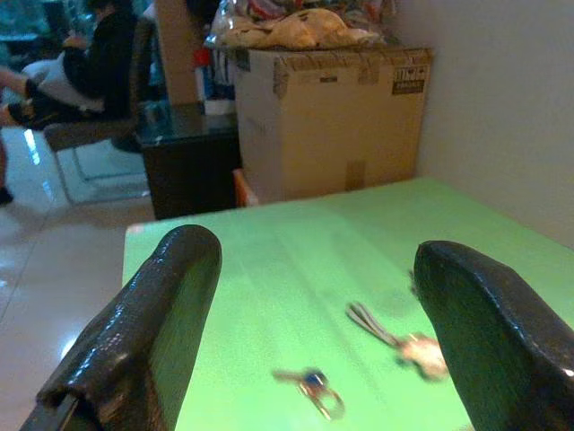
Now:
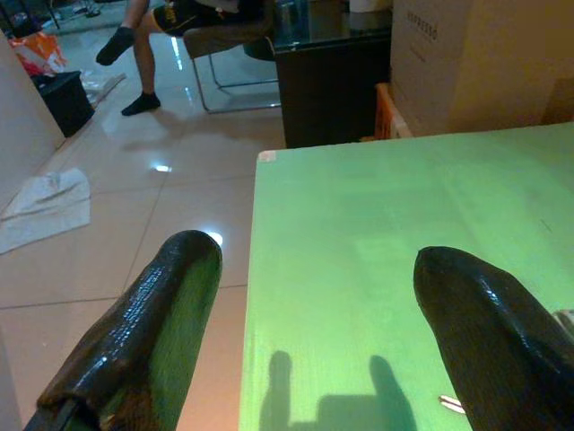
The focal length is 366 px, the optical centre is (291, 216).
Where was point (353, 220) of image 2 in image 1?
hidden
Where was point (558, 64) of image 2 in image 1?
[345, 152]
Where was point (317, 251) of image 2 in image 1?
hidden
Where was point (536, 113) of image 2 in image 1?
[341, 185]
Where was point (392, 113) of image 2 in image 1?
[246, 192]
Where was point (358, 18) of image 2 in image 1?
[214, 119]
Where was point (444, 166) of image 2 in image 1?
[278, 224]
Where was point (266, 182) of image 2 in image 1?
[136, 249]
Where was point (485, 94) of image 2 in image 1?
[304, 173]
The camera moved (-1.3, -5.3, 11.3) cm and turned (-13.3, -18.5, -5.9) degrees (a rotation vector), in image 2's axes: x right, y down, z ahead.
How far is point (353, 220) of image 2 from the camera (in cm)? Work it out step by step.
Match in image 1: hidden, so can't triangulate
Estimated depth ~ 38.6 cm
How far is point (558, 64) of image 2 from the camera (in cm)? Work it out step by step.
Match in image 1: (345, 152)
Lens distortion: small
With the camera's turn undone = (345, 152) rotated by (13.3, 18.5, 5.9) degrees = (500, 59)
Shift in x = 500 - 558 = -58 px
Pixels from centre = 500 - 291 = 209 px
Depth = (focal length * move right - pixels from centre * move ahead) / shift = (366 * (-1.3) - 209 * 11.3) / (-58) = (-475.8 - 2361.7) / (-58) = -2837.5 / (-58) = 48.9 cm
